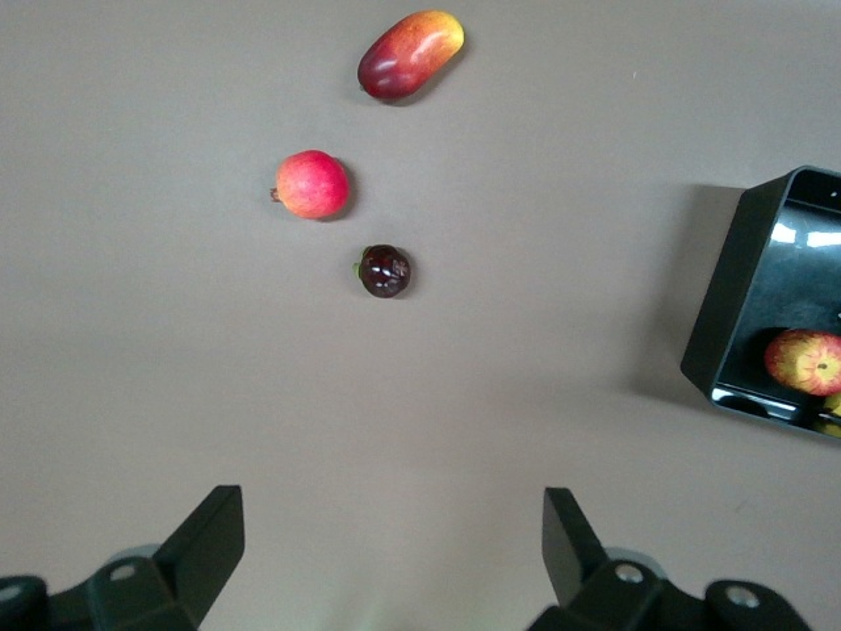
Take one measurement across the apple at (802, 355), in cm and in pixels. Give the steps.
Real span ≈ 6.6 cm
Endpoints: (802, 329), (802, 391)
Span in pixels = 391 − 329 = 62 px
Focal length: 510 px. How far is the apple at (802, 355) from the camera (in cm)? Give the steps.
Depth = focal length × real span ÷ span in pixels = 510 × 6.6 ÷ 62 = 54.3 cm
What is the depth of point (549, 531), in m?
0.142
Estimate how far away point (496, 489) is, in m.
0.648
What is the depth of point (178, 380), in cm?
66.8
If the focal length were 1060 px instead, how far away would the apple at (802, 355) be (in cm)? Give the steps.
Depth = focal length × real span ÷ span in pixels = 1060 × 6.6 ÷ 62 = 112.8 cm
